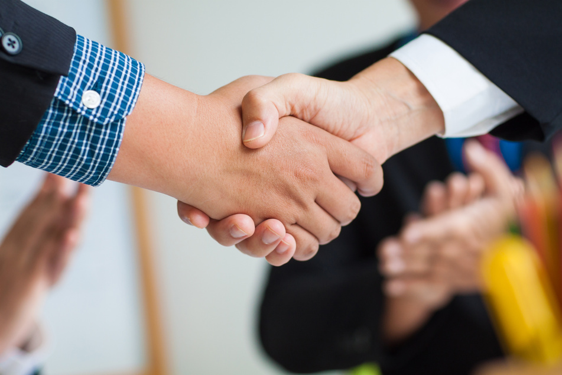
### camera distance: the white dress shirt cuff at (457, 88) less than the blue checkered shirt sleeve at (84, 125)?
no

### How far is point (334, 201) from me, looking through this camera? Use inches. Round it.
15 inches

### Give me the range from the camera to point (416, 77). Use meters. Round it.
0.38 meters

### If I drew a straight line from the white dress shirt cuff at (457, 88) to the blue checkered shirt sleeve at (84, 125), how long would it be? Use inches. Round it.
9 inches

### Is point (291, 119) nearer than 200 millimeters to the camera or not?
no

